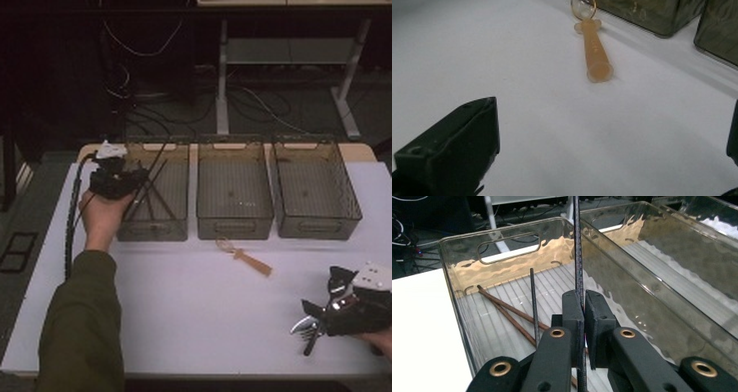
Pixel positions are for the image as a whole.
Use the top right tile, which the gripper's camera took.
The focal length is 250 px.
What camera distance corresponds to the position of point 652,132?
15.9cm

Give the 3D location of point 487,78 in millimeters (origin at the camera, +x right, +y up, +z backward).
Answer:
(-67, 17, -220)

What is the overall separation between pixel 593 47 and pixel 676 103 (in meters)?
0.079

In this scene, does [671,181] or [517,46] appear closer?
[671,181]

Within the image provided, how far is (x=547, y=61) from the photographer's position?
0.223 metres

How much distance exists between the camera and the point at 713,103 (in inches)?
6.56

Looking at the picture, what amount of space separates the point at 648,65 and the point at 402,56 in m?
0.241

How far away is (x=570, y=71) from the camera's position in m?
0.211

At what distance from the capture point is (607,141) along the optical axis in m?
0.159

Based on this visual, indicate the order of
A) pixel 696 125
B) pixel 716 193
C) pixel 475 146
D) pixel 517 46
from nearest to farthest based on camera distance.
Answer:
pixel 475 146, pixel 716 193, pixel 696 125, pixel 517 46

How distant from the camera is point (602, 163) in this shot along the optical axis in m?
0.150

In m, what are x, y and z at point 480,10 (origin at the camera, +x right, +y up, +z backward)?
(-0.104, 0.107, -0.310)

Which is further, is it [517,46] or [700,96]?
[517,46]

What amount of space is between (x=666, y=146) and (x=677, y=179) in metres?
0.022

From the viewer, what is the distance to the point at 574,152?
0.518 feet

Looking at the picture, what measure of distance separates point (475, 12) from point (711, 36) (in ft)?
0.857

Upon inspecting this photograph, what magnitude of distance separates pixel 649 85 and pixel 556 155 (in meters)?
0.089

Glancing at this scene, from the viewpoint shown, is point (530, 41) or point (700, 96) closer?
point (700, 96)

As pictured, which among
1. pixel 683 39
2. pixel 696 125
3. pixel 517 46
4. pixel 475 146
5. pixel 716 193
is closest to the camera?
pixel 475 146

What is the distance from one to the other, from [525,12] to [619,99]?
0.171 meters

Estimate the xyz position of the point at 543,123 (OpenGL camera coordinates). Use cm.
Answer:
(-1.4, -1.8, -17.7)

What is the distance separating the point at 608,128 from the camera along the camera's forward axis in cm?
16.6

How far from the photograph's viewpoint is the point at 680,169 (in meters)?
0.140
